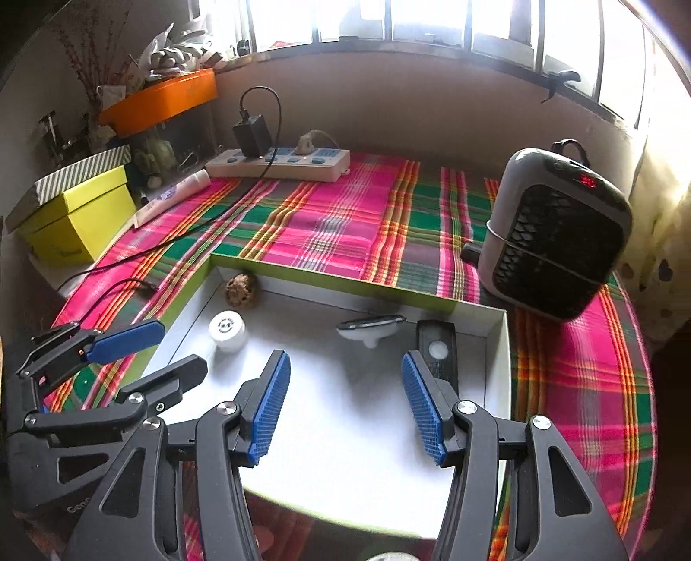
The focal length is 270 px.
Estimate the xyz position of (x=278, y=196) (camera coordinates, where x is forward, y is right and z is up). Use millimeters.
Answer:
(334, -86, 125)

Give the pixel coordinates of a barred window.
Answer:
(432, 21)

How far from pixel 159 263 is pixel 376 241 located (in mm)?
252

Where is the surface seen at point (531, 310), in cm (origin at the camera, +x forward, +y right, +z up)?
(18.5, 16.0, -1.8)

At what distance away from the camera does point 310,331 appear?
19.5 cm

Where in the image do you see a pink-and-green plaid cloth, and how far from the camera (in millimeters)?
[337, 215], 298 millimeters

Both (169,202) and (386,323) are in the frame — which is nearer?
(386,323)

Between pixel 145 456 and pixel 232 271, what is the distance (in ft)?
0.610

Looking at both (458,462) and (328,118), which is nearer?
(458,462)

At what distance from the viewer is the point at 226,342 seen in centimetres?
17.4

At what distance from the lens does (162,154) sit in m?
0.380

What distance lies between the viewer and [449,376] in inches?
5.70

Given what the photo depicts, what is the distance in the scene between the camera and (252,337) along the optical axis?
7.61 inches

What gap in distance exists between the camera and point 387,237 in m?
0.266

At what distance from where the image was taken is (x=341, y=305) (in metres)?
0.204

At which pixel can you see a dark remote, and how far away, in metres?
(436,352), 0.156 metres

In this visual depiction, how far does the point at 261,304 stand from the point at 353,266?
8.8cm

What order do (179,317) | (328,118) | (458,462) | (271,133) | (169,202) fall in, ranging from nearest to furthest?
(458,462) < (179,317) < (169,202) < (328,118) < (271,133)

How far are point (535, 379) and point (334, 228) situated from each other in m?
0.238

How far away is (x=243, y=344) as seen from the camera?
0.190m
